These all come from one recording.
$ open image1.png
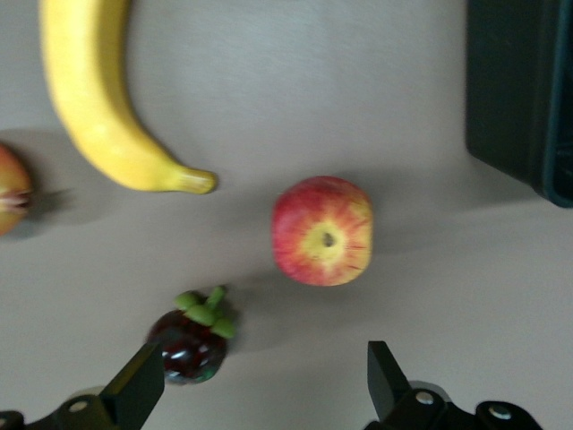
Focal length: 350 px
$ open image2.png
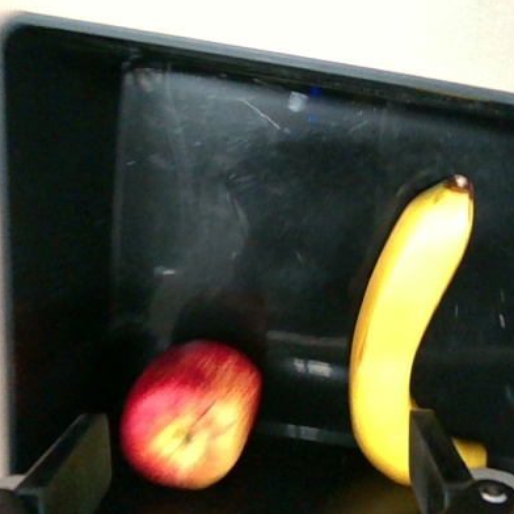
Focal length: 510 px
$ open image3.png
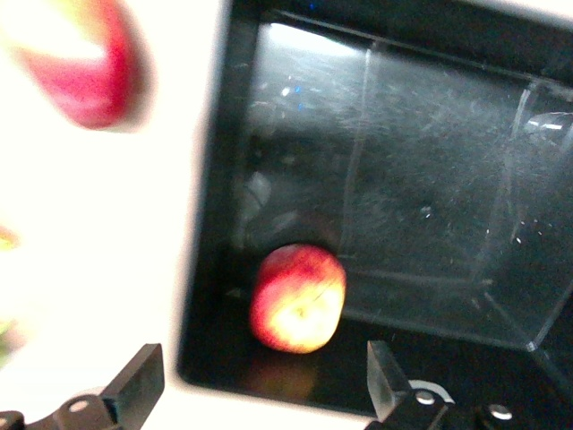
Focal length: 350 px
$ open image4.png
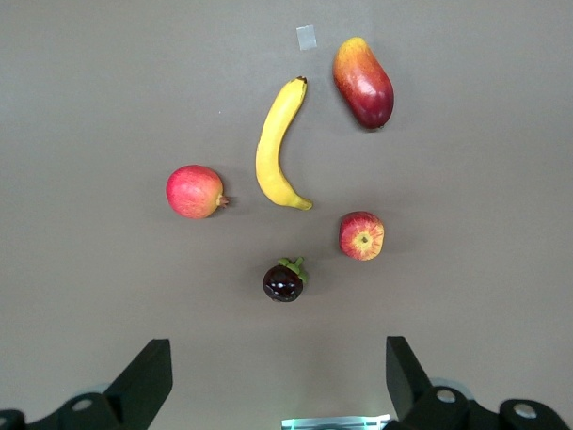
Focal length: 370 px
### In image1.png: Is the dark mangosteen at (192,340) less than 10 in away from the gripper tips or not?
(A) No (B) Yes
(B)

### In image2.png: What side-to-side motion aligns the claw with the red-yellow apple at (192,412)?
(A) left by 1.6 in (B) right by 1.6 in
(A)

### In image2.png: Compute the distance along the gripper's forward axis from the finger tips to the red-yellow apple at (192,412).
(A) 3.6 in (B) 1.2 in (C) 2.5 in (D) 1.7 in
(A)

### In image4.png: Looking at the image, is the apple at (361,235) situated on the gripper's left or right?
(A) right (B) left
(A)

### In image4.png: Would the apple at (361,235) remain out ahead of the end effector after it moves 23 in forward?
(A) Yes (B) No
(B)

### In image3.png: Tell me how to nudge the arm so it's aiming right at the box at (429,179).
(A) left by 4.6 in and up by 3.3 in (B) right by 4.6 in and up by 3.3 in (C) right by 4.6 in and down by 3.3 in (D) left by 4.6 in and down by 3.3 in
(B)

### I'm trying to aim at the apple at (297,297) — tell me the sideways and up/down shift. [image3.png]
right by 0.6 in and up by 0.2 in

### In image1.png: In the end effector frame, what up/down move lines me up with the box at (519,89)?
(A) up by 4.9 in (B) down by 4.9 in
(A)

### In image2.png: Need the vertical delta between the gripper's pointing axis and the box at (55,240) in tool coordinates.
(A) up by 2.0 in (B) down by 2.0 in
(A)

